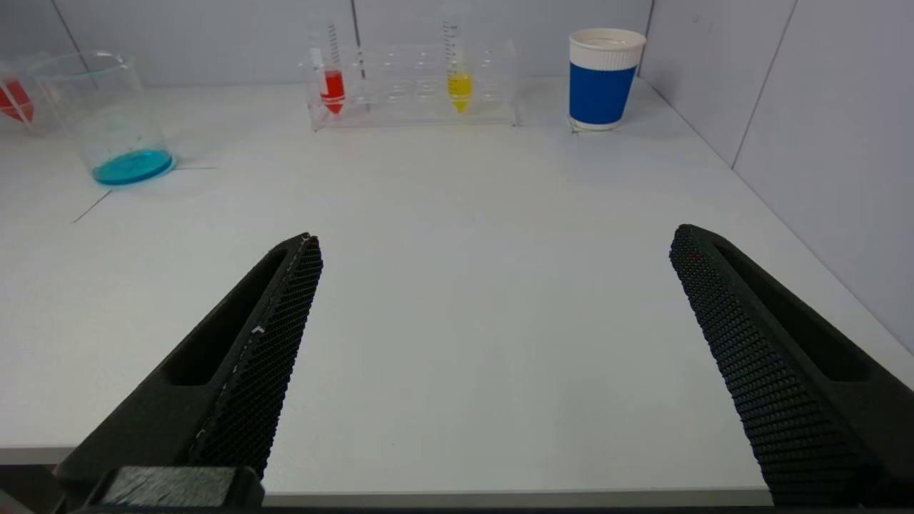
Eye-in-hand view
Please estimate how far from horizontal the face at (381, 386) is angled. About 0 deg.
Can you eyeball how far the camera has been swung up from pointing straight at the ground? About 52 deg.
